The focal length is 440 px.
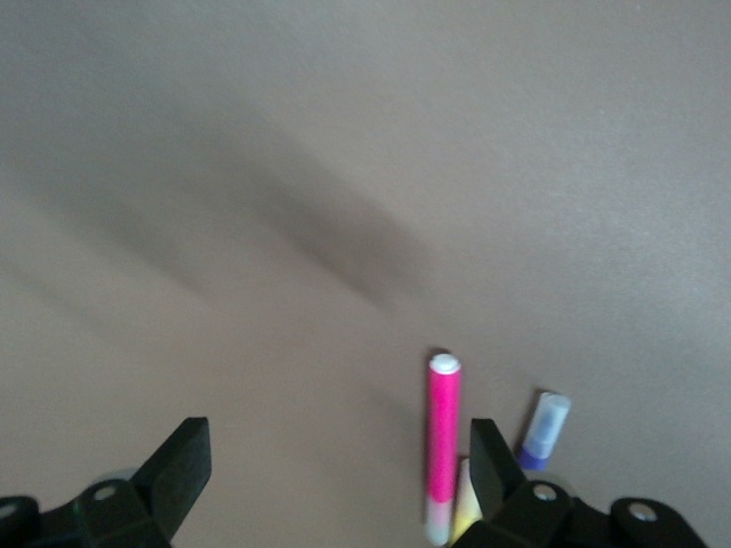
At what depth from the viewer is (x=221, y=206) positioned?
232mm

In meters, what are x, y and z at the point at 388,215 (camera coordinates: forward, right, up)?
(0.223, 0.010, 0.032)

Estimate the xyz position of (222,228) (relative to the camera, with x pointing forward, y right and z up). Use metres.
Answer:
(0.236, -0.078, 0.027)

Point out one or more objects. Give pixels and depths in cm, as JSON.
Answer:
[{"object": "pink marker", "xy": [444, 446], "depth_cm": 25.5}]

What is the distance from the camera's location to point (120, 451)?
299 millimetres

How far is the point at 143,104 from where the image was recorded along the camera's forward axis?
0.716 ft

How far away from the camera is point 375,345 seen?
249 millimetres

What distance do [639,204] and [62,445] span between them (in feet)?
1.258

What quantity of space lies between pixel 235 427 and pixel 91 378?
97 millimetres

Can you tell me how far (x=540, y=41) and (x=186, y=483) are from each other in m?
0.216

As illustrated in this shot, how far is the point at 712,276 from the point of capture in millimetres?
212

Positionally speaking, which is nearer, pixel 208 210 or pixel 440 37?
pixel 440 37

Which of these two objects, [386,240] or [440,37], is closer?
[440,37]

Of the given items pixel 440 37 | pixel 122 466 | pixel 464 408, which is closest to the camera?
pixel 440 37

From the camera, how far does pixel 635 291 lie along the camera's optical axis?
8.65 inches

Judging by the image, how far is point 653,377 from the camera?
0.234 m

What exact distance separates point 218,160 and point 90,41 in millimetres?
80

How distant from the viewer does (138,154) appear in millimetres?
227
